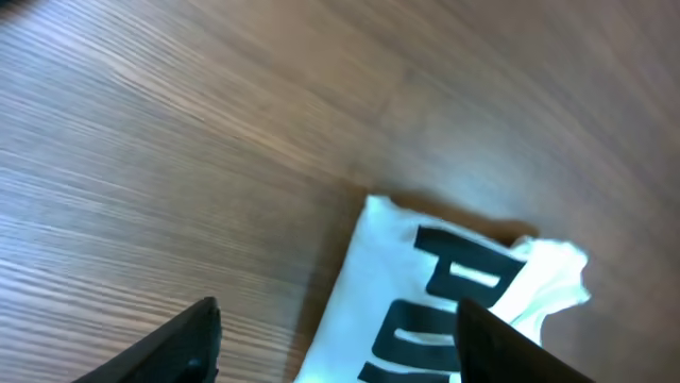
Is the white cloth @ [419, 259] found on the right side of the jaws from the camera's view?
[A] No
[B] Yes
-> B
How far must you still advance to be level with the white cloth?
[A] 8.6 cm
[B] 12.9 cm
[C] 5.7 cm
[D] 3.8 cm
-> B
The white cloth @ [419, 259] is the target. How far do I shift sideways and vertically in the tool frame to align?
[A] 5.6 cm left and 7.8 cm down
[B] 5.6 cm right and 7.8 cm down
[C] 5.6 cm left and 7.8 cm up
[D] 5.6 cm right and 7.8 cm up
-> B
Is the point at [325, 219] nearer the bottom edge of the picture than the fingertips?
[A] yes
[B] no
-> B
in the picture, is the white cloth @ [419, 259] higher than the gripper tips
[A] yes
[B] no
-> A
